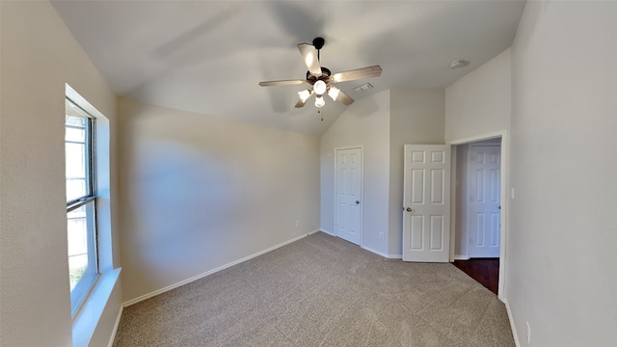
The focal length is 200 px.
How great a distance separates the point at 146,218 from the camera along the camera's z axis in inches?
93.0

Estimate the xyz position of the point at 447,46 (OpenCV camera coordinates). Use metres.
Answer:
(1.49, -1.36, 2.13)

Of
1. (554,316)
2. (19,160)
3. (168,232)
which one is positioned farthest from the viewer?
(168,232)

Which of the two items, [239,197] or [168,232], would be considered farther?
[239,197]

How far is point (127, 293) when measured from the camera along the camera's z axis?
2.24 metres

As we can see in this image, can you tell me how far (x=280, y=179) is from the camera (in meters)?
3.91

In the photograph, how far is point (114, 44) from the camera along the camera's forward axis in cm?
156

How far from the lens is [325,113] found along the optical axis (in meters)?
3.90

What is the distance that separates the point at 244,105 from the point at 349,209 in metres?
2.79

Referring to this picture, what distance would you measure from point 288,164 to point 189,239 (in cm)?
211

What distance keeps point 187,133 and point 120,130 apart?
0.65 meters

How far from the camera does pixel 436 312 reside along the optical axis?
2102mm

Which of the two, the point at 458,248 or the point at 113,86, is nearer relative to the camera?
the point at 113,86

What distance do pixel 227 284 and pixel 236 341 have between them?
3.14 ft

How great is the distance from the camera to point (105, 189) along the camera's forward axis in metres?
1.92

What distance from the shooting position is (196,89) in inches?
93.5

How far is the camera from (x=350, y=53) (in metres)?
2.16

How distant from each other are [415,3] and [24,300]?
113 inches

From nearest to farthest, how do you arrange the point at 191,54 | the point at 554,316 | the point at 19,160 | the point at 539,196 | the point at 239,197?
the point at 19,160 → the point at 554,316 → the point at 539,196 → the point at 191,54 → the point at 239,197

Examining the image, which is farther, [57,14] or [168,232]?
[168,232]

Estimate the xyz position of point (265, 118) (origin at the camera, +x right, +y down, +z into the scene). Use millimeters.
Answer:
(-731, -944, 3383)

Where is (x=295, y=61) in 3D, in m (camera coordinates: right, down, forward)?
(-0.15, -1.28, 2.26)

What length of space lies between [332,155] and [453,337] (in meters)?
3.37
